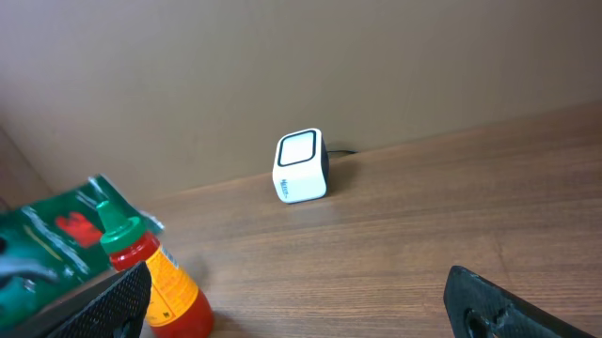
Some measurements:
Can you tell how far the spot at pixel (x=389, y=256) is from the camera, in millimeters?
Close to 353 mm.

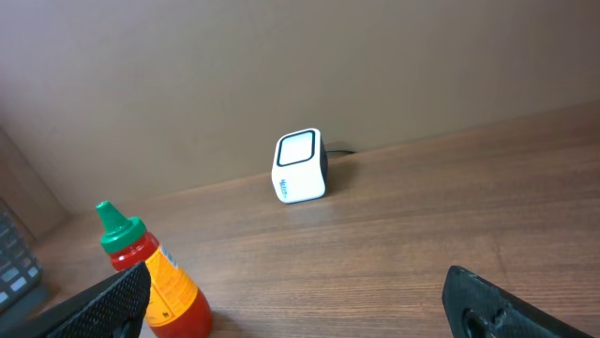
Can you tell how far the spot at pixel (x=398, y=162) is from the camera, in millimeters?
Close to 540 mm.

